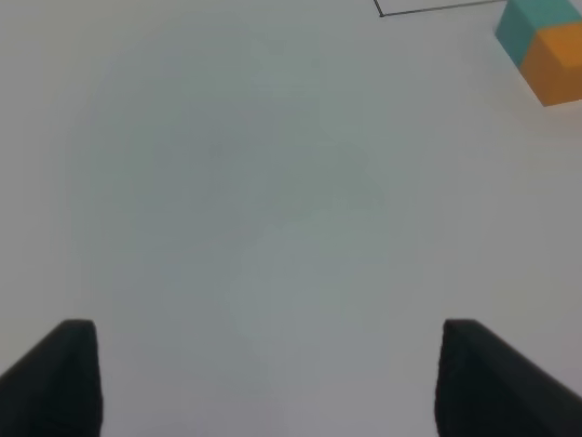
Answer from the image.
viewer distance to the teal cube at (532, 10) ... 0.489 m
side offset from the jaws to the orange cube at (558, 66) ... 0.208 m right
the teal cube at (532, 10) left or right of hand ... Right
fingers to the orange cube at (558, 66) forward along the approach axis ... 0.349 m
